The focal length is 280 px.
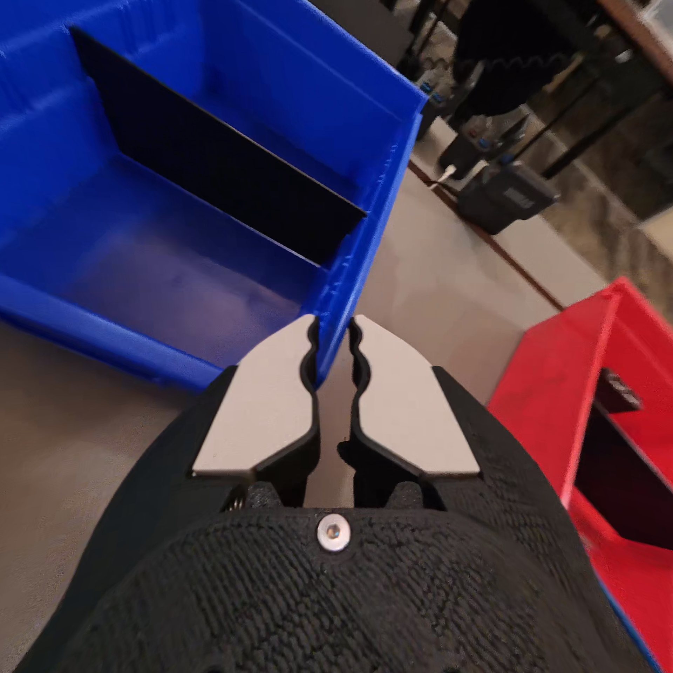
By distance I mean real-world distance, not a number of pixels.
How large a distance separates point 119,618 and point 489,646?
0.052 metres

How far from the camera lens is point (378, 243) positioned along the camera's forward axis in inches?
6.19

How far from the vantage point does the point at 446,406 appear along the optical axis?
0.080 metres

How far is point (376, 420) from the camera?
0.075 meters

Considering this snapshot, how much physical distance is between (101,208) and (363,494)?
281 millimetres

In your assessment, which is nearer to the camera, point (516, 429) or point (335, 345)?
point (335, 345)

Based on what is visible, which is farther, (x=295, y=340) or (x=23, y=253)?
(x=23, y=253)

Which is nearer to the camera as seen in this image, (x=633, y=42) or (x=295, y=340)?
(x=295, y=340)

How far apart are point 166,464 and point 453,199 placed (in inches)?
17.65

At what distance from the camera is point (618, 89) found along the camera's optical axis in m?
1.043

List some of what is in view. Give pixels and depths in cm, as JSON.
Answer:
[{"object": "divider", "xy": [218, 164], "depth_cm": 19.6}]

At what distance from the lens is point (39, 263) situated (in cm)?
17.6

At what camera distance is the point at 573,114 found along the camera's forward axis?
9.146 ft

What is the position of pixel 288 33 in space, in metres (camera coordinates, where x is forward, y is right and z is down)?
(0.228, -0.039, -0.244)

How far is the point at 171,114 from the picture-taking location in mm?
175

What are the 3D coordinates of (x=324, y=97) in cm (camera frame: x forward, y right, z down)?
(25.5, -1.1, -21.6)

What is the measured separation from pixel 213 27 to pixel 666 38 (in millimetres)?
1731

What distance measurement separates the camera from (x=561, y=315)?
0.305 m
